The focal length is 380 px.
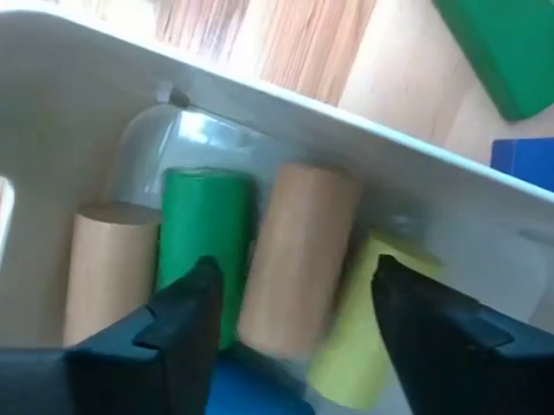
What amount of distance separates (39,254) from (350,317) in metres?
0.10

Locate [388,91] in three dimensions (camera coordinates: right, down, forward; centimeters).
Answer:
(4.2, -4.3, 14.2)

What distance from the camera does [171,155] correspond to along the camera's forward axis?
0.468 feet

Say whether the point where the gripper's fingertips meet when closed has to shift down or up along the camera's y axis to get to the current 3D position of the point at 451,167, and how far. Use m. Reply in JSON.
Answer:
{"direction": "up", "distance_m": 0.027}

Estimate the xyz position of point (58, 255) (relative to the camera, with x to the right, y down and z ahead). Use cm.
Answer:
(-7.6, 1.7, 12.5)

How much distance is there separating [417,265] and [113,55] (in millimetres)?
101

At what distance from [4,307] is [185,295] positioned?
0.222 feet

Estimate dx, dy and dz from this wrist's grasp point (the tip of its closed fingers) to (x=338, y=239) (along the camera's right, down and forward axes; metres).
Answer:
(0.014, -0.010, 0.012)

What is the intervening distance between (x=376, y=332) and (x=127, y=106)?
0.11 meters

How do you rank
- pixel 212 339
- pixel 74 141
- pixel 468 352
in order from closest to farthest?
1. pixel 468 352
2. pixel 212 339
3. pixel 74 141

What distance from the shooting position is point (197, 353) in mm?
77

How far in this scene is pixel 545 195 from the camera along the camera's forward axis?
6.5 cm

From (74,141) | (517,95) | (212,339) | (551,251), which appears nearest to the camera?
(212,339)

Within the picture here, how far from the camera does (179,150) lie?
0.14 meters

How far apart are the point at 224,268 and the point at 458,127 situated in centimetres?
10.2

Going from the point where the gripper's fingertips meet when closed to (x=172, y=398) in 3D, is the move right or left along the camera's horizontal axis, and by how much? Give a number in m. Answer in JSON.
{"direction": "left", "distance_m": 0.023}

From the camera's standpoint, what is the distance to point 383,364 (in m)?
0.13

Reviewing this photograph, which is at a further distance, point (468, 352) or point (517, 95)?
point (517, 95)

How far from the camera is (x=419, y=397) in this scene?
0.263 ft

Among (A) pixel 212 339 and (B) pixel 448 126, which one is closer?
(A) pixel 212 339

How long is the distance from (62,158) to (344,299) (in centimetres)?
10.0

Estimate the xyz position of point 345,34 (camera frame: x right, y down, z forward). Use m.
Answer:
(0.025, -0.063, 0.138)

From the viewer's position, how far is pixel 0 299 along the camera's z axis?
10.3cm

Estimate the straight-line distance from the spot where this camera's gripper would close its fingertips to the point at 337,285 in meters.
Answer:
0.03

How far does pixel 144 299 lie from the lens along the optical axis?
0.13 m

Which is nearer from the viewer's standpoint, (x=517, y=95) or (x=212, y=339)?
(x=212, y=339)

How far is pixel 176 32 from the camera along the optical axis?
136 mm
